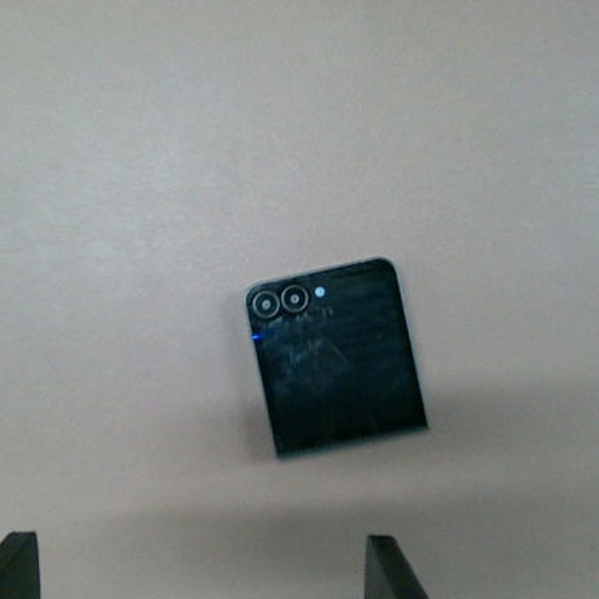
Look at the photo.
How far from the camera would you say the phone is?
about 26.0 centimeters

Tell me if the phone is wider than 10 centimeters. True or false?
false

